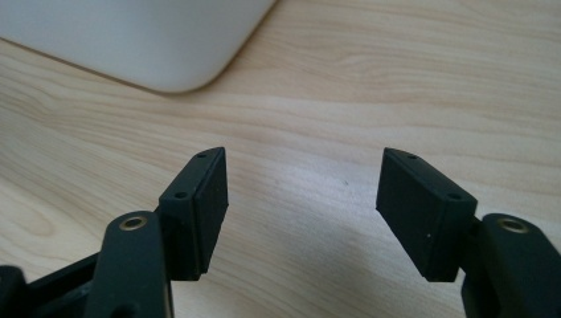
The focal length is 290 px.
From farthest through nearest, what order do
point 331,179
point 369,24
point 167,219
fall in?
point 369,24 > point 331,179 > point 167,219

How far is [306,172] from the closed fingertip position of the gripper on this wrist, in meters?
0.029

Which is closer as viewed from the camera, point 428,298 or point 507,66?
point 428,298

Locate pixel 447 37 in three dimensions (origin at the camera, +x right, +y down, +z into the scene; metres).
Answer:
(0.105, -0.076, 0.179)

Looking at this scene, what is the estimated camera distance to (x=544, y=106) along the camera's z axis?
0.494 ft

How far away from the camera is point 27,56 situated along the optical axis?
0.651ft

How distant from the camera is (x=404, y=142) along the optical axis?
146 mm

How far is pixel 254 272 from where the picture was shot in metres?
0.122

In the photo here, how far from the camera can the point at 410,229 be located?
0.267 feet

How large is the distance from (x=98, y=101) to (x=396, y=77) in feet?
0.585

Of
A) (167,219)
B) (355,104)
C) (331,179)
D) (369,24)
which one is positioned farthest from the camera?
(369,24)

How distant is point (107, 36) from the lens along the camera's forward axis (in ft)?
0.453

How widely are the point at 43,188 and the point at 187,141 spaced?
0.256 ft

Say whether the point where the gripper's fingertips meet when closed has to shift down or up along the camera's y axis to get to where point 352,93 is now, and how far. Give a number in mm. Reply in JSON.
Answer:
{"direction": "up", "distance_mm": 43}

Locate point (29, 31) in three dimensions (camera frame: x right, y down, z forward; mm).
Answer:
(-147, -75, 168)

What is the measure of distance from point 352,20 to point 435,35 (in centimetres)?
5.3

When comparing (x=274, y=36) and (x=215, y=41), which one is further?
(x=274, y=36)

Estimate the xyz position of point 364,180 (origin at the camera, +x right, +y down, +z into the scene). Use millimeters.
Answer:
(40, 11, 138)

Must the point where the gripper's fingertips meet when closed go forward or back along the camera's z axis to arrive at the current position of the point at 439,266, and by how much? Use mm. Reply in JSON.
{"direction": "back", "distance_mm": 39}

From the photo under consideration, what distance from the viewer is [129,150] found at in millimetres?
155

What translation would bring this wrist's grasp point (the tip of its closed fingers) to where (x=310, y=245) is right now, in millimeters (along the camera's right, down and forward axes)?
(4, 31, 13)

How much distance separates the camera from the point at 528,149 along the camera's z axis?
14.0cm

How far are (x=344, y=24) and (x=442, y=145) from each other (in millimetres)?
102

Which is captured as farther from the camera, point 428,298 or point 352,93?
point 352,93

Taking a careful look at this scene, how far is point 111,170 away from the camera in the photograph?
15.0cm

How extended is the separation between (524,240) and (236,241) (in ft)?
0.329

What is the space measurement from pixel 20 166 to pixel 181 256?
5.73 inches
